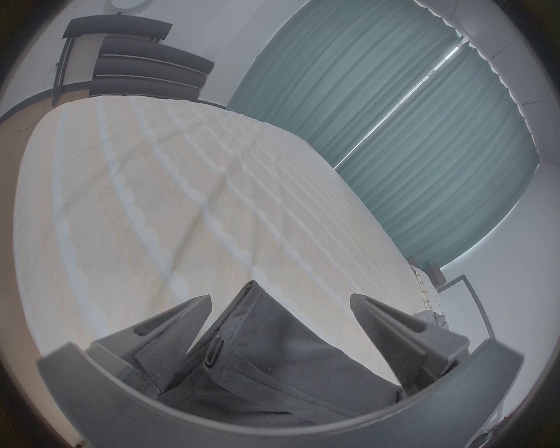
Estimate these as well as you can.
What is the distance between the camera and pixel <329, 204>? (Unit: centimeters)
roughly 49.7 cm

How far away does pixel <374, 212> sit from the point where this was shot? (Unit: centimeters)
roughly 141.9 cm

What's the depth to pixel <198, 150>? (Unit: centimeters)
roughly 23.9 cm

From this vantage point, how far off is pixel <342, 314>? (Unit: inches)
roughly 8.8 in

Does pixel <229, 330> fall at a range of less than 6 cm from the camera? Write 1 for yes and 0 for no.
0

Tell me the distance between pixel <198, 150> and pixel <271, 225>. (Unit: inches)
roughly 7.6 in

